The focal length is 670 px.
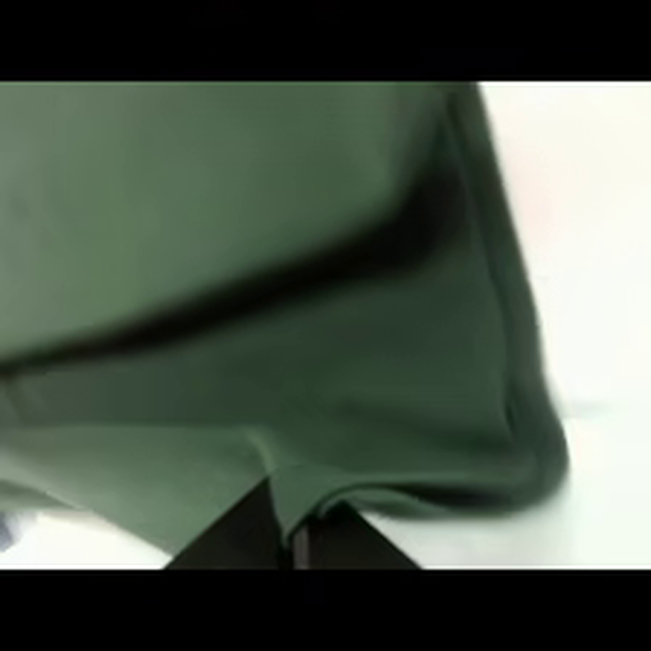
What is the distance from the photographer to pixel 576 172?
0.182 metres

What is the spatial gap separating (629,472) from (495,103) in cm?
11.4

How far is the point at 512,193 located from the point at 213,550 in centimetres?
13.3

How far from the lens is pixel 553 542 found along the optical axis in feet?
0.716

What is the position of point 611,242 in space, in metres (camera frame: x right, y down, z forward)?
(0.089, -0.032, 0.181)

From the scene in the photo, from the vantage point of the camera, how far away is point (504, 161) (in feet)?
0.640

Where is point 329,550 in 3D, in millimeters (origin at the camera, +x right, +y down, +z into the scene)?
(10, 40, 140)

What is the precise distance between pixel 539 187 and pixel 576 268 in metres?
0.025

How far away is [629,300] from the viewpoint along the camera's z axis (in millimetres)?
182

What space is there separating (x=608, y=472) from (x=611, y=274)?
59 millimetres

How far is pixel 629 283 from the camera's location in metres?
0.181

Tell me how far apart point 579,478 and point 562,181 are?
0.090 m

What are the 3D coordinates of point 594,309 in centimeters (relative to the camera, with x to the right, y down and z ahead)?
(8.8, -1.5, 18.9)

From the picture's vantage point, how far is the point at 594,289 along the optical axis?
187 millimetres

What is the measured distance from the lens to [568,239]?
0.188 metres

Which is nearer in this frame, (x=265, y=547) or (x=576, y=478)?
(x=265, y=547)

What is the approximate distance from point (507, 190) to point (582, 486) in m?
0.094

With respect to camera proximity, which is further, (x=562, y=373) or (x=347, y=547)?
(x=562, y=373)

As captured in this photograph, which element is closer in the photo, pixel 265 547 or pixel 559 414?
pixel 265 547

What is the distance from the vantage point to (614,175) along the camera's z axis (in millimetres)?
176

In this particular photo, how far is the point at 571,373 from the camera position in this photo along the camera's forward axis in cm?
19.9
